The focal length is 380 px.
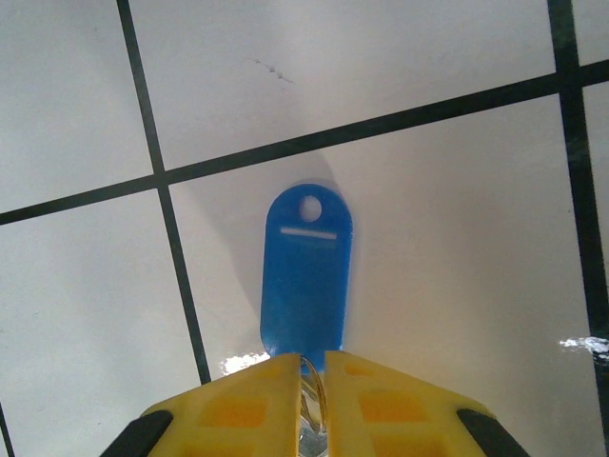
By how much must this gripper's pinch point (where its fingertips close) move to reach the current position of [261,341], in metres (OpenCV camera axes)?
(-0.014, -0.005, 0.009)

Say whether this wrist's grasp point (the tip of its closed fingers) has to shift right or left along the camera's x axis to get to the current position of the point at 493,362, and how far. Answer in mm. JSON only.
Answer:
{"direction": "right", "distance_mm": 40}

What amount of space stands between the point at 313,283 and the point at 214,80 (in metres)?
0.058

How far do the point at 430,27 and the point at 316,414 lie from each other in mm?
97

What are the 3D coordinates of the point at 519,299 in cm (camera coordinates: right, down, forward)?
(4.6, 1.4, 8.0)

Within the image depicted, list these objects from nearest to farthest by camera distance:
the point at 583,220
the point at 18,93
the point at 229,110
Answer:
the point at 583,220, the point at 229,110, the point at 18,93

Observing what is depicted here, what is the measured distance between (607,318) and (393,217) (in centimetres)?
4.8

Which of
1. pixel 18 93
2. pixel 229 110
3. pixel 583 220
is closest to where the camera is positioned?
pixel 583 220

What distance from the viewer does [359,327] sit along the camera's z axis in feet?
0.305

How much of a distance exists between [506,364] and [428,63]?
68 millimetres

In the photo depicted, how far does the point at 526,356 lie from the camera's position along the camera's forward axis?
0.081 m

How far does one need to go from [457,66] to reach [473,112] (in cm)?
1.0

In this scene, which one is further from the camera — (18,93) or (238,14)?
(18,93)

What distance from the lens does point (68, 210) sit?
12.0cm

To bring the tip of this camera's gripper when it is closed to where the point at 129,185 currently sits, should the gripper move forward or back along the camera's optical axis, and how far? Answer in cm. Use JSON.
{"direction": "forward", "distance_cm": 1.7}

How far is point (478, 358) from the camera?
0.085 meters

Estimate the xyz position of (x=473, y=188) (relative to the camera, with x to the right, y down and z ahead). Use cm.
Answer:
(3.6, -0.9, 8.1)

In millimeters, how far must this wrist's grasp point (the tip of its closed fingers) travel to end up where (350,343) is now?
12

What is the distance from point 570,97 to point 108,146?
0.384 ft

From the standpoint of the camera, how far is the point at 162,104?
4.05 inches

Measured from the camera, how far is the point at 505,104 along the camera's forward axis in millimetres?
77

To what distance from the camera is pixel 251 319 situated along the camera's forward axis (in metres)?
0.103

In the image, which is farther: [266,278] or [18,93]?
[18,93]

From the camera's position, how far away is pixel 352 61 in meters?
0.085

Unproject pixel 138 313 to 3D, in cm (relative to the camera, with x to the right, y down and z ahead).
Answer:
(-5.1, 2.5, 11.6)

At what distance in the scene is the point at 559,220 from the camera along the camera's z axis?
0.249 feet
